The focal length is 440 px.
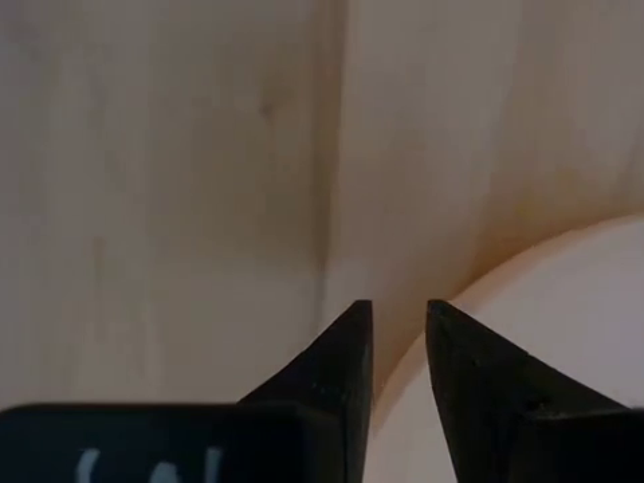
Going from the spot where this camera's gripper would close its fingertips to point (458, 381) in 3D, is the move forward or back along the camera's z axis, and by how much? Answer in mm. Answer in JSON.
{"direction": "back", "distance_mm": 30}

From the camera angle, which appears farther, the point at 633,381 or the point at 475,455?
the point at 633,381

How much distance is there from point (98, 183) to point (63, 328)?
0.04m

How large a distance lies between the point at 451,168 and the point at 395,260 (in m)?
0.03

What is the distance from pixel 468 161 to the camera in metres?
0.13

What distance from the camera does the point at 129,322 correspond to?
0.429 feet

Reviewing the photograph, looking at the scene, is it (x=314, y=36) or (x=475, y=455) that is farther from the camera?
(x=314, y=36)

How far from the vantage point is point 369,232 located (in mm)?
135

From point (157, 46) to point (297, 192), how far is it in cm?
4.9

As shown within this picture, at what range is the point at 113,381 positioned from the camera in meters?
0.14

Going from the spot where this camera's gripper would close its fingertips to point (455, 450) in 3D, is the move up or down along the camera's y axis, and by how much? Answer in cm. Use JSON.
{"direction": "down", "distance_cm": 2.0}

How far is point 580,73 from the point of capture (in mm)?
128

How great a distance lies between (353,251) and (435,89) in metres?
0.05

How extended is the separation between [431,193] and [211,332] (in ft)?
0.26

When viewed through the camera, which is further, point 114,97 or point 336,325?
point 114,97

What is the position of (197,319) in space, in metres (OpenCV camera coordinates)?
(-0.037, 0.024, 0.134)

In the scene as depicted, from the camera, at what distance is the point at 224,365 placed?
0.14m

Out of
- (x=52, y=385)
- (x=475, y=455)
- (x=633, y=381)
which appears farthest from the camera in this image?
(x=633, y=381)

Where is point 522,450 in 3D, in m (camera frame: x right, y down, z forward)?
(0.026, 0.027, 0.054)

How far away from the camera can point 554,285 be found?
13.7cm

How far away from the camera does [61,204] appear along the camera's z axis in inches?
4.59

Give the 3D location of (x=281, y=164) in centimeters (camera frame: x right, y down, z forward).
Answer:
(-1.1, -2.1, 12.3)

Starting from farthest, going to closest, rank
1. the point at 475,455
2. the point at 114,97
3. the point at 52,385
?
the point at 52,385
the point at 114,97
the point at 475,455

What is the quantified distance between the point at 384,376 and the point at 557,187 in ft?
0.29

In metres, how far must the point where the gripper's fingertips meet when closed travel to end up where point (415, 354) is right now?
0.04

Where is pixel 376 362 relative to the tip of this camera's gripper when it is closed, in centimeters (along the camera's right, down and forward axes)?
(-0.2, 2.3, 4.4)

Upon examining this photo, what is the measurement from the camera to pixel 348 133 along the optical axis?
123 mm
